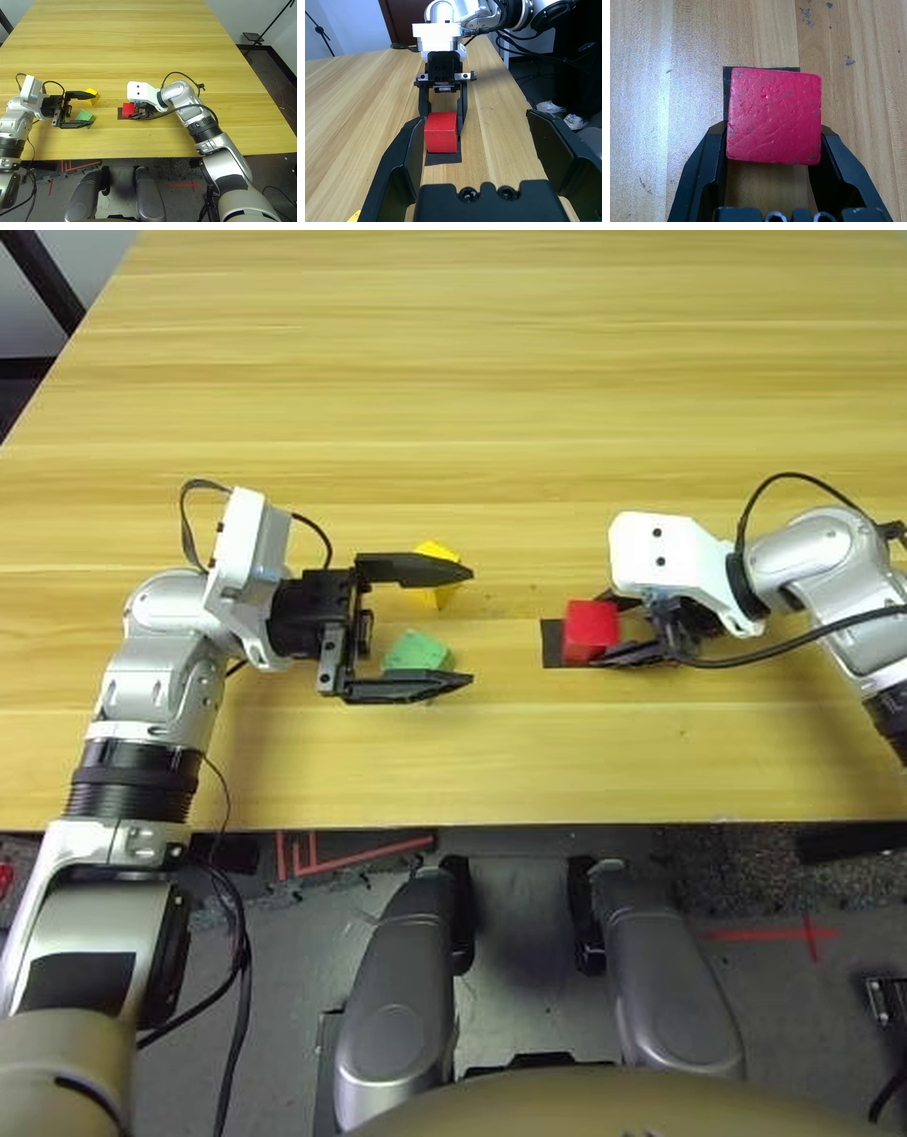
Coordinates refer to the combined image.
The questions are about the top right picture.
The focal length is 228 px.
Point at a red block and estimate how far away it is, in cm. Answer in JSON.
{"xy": [774, 114], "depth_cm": 9.8}
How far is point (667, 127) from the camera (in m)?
0.128
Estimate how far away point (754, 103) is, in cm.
9.9
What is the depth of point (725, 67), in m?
0.139
